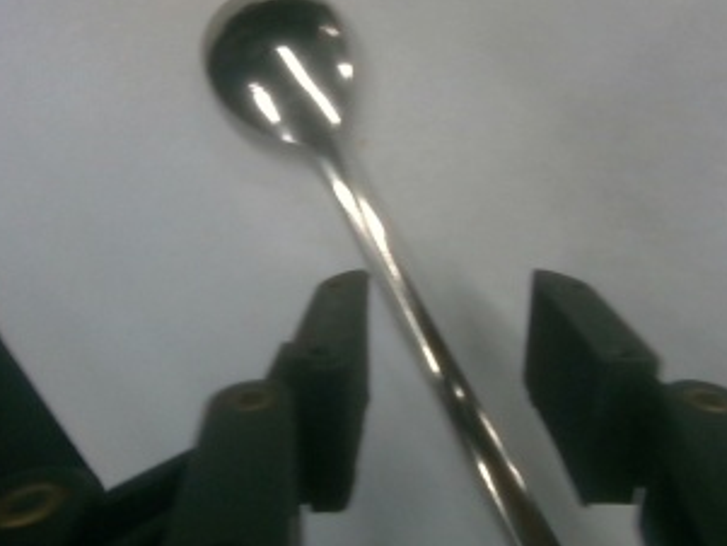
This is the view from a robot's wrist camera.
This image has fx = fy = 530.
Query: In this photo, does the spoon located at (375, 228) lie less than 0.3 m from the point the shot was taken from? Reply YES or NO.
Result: YES
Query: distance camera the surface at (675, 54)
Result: roughly 0.129 m
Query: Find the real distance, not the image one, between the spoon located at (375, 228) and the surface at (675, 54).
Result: roughly 0.090 m
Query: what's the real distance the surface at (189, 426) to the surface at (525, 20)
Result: roughly 0.137 m
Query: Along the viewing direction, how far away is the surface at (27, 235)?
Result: roughly 0.148 m
